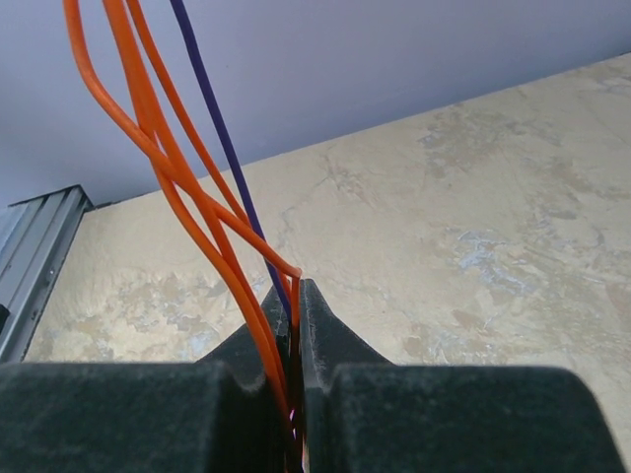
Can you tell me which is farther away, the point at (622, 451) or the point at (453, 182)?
The point at (453, 182) is farther.

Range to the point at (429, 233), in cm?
Depth: 33.6 cm.

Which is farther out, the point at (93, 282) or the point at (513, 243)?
The point at (93, 282) is deeper.

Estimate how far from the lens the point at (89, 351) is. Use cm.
32.1 cm.

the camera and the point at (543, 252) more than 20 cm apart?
Yes.

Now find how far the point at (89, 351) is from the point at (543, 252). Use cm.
roughly 34.1 cm

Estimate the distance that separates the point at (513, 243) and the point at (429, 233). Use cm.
Approximately 5.9 cm.

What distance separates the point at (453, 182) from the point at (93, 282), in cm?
About 33.5 cm apart.

